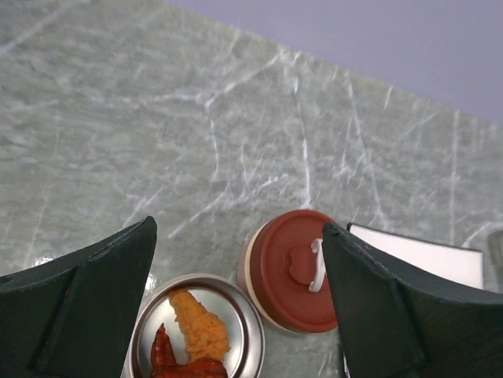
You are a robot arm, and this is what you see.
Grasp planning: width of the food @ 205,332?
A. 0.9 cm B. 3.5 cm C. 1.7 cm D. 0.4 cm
B. 3.5 cm
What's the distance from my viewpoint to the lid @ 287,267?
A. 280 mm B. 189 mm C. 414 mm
A. 280 mm
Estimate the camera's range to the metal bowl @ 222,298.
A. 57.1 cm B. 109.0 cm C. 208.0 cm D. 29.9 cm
D. 29.9 cm
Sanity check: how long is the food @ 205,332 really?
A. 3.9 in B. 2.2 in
B. 2.2 in
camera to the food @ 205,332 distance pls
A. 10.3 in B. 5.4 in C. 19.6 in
A. 10.3 in
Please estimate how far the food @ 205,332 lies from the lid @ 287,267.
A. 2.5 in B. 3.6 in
B. 3.6 in
